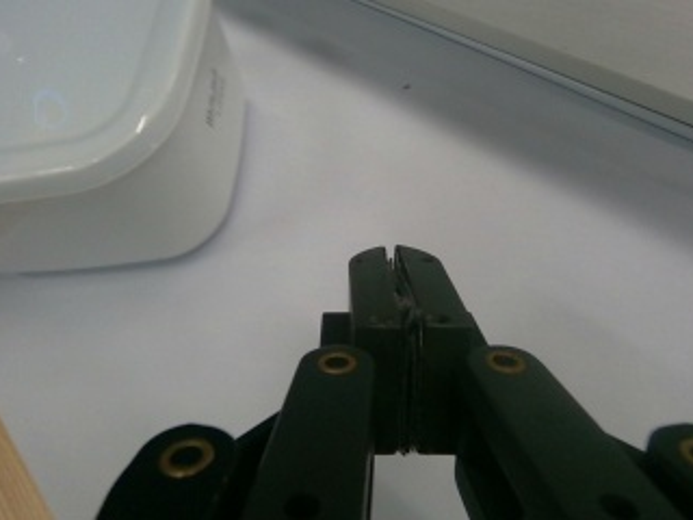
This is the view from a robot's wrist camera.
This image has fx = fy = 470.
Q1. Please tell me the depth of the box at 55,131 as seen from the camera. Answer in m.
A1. Approx. 0.140 m.

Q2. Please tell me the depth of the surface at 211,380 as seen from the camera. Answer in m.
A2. Approx. 0.163 m.

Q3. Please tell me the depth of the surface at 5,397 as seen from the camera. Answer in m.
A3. Approx. 0.175 m.

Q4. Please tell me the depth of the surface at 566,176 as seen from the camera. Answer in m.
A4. Approx. 0.174 m.

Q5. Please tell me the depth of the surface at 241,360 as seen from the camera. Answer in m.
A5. Approx. 0.165 m.

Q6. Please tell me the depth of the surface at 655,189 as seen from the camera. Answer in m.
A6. Approx. 0.165 m.

